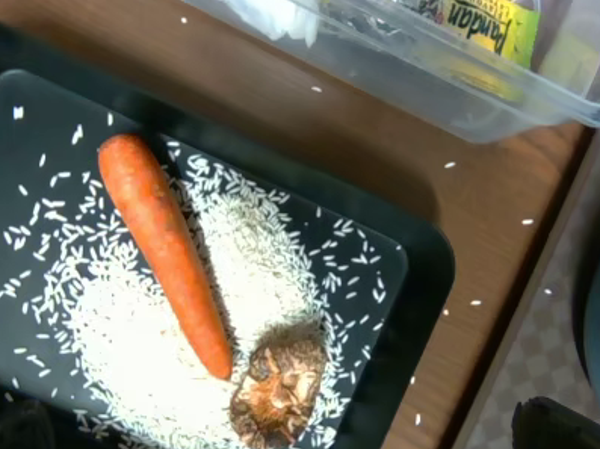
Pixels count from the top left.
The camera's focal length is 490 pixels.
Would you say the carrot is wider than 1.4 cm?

Yes.

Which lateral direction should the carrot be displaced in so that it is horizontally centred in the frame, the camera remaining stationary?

Right.

